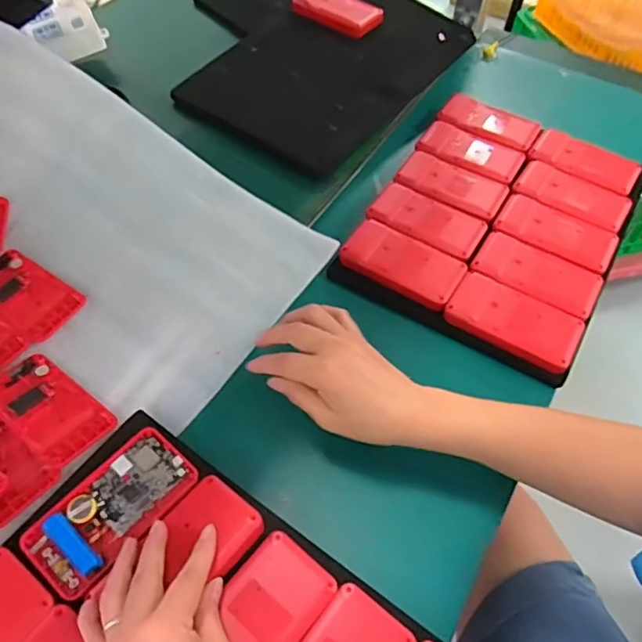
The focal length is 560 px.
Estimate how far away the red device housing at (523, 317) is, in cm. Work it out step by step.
Opposite edges: (454, 292), (575, 351)
Actual size ~ 13.0 cm
Apparent size = sqrt((575 - 454)**2 + (351 - 292)**2) = 135 px
Distance = focal length * actual size / apparent size = 560 * 13.0 / 135 = 53.9 cm
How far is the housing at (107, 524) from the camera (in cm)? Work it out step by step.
Opposite edges: (173, 444), (42, 576)
Actual size ~ 14.1 cm
Apparent size = sqrt((173 - 42)**2 + (576 - 444)**2) = 186 px
Distance = focal length * actual size / apparent size = 560 * 14.1 / 186 = 42.5 cm
